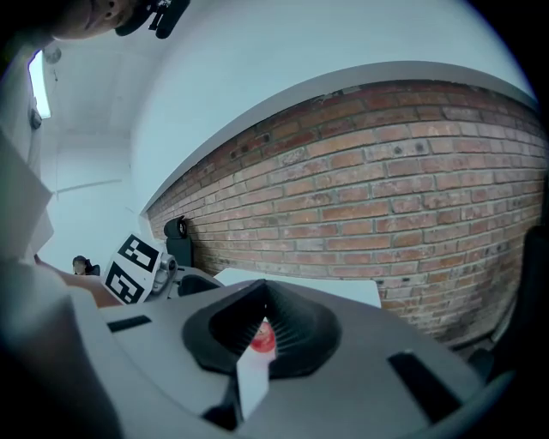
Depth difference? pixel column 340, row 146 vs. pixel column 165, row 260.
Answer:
8.1 inches
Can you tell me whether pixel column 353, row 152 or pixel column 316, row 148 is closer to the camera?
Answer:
pixel column 353, row 152
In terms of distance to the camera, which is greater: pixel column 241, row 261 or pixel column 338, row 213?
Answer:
pixel column 241, row 261
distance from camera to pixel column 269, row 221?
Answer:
21.8 inches
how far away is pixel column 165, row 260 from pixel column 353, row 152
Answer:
21.1 inches
